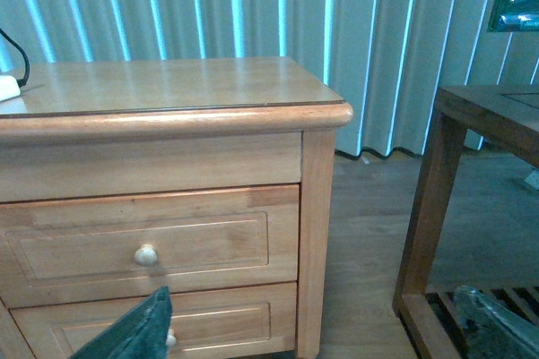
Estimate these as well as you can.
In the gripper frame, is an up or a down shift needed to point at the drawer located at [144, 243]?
down
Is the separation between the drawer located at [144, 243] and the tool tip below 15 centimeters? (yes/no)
no
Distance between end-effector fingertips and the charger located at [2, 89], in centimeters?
44.5 centimeters
